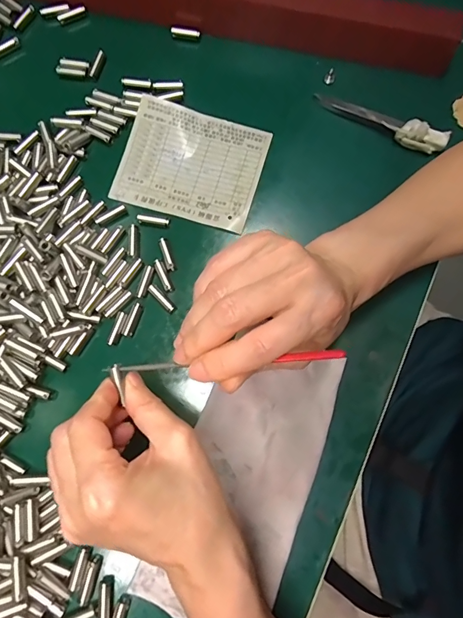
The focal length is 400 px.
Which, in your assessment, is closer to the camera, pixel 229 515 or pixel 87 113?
pixel 229 515

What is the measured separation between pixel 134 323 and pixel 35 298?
0.071 metres

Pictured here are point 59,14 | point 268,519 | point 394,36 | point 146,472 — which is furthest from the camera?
point 59,14

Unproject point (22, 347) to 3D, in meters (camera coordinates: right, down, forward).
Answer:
(-0.144, 0.027, 0.278)

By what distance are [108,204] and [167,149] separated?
2.50 inches

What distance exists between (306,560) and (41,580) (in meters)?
0.169

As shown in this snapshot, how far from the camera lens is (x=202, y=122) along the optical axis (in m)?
0.324

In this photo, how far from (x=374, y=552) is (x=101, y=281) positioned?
0.384 m

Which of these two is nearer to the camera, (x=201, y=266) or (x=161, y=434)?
(x=161, y=434)

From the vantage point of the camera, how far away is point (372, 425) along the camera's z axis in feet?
0.903

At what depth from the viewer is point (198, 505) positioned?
200mm

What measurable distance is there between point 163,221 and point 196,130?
0.082m

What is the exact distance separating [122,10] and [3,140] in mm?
153

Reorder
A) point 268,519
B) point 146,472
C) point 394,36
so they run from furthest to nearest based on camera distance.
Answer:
point 394,36
point 268,519
point 146,472

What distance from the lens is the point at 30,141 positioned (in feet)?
1.051

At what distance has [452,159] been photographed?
275mm

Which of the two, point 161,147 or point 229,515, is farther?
point 161,147

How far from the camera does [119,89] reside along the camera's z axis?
1.080 ft

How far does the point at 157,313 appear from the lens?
29.5cm

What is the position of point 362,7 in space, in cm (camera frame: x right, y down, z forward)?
(9.8, -22.4, 30.0)

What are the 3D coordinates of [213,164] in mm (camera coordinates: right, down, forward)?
(-14, -115, 321)

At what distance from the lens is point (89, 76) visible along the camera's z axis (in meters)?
0.331

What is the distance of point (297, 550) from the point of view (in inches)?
10.44
